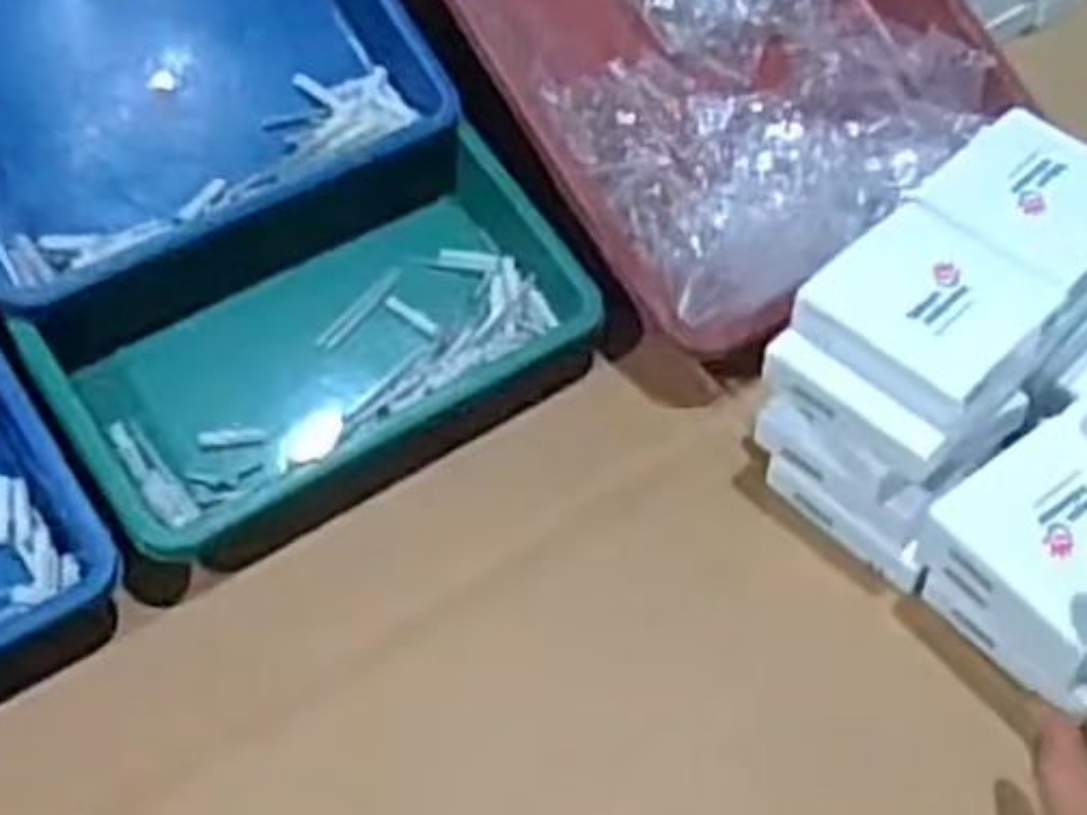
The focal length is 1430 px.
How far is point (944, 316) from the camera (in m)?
0.603
